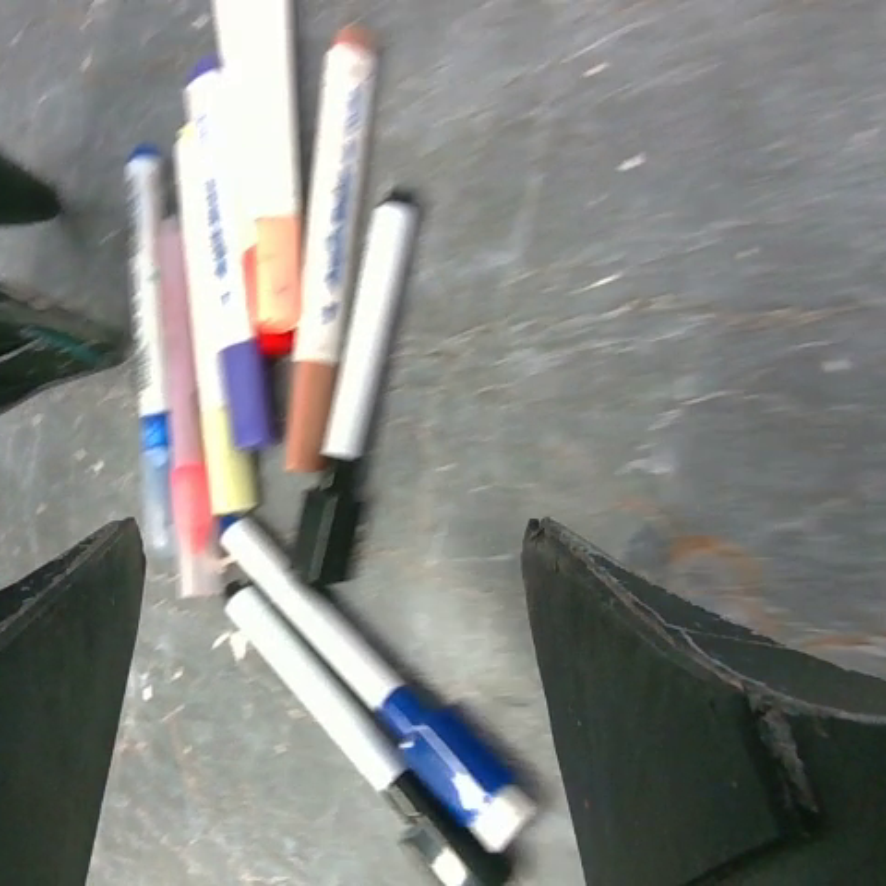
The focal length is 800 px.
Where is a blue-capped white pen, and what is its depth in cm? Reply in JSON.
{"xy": [146, 194], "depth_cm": 26.1}
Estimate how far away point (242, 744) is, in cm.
23.0
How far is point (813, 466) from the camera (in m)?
0.156
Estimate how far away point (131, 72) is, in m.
0.283
